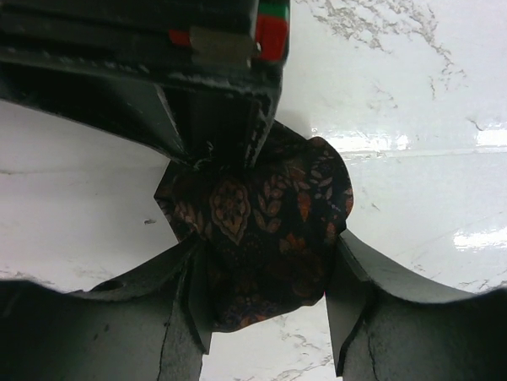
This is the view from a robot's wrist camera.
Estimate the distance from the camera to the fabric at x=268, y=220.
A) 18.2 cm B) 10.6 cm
B
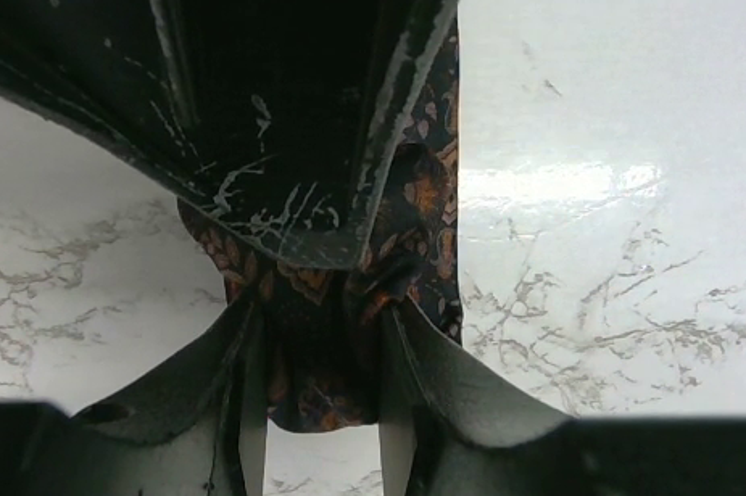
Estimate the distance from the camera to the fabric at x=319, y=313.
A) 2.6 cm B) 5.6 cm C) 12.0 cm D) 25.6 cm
C
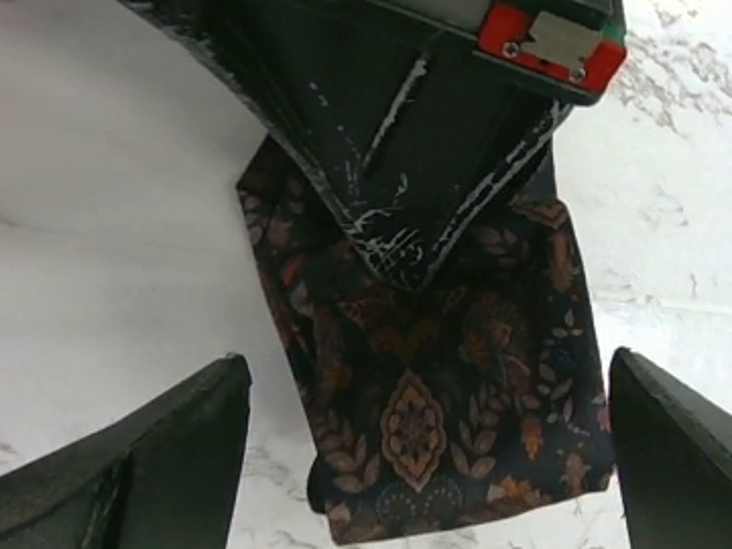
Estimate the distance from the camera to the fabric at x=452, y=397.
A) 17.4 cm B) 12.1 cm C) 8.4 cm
A
